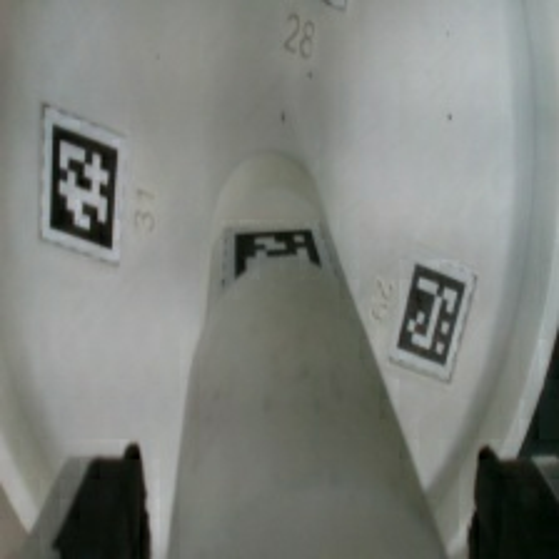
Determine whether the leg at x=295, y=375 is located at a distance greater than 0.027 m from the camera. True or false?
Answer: true
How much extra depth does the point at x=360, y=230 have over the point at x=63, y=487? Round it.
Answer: Compared with the point at x=63, y=487, the point at x=360, y=230 is farther from the lens by 0.07 m.
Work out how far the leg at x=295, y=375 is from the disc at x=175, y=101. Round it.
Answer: The segment joining the leg at x=295, y=375 and the disc at x=175, y=101 has a length of 0.09 m.
